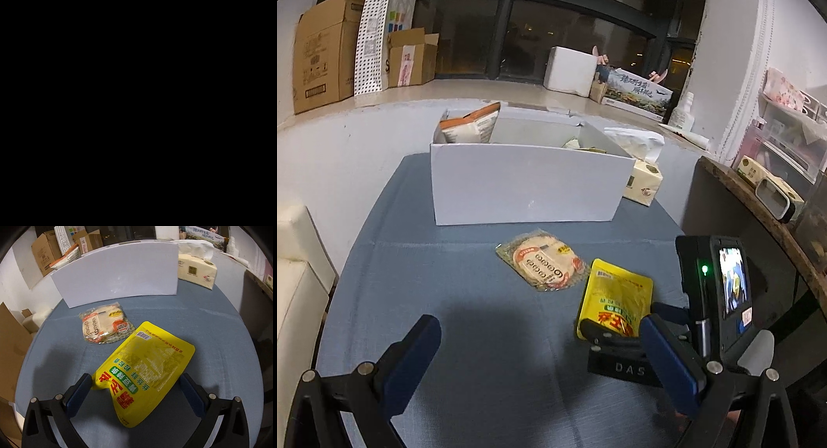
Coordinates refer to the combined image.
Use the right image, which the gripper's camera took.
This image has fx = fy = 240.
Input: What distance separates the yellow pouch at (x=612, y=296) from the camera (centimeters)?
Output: roughly 26.5 cm
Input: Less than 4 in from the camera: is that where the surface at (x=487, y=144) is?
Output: no
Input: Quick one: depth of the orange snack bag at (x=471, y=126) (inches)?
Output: roughly 10.1 in
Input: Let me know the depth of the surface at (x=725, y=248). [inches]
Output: roughly 5.4 in
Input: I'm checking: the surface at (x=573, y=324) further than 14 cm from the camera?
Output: yes
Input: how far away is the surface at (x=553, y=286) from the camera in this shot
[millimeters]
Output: roughly 258 mm
